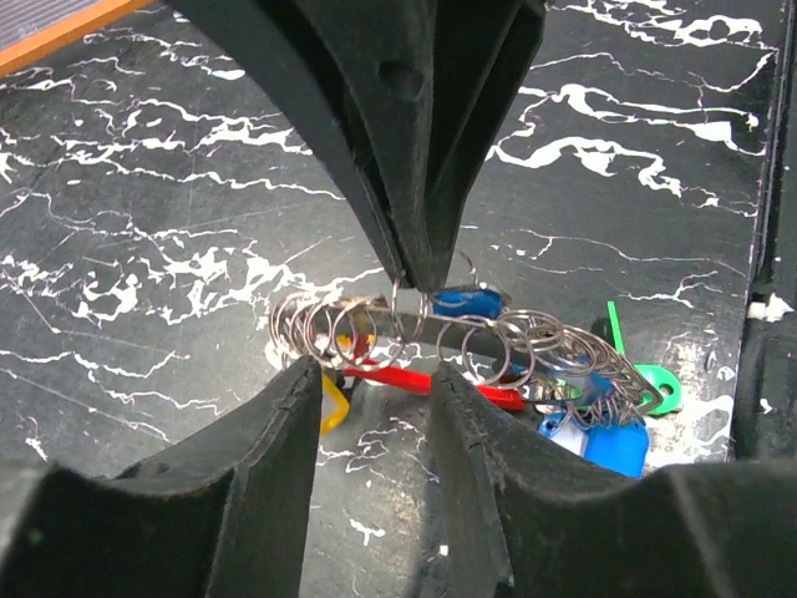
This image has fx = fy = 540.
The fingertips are 11 cm off the table.
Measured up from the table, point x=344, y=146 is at 16 cm.
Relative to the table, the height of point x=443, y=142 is 15 cm.
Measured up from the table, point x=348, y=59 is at 18 cm.
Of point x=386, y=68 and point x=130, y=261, point x=386, y=68 is higher.
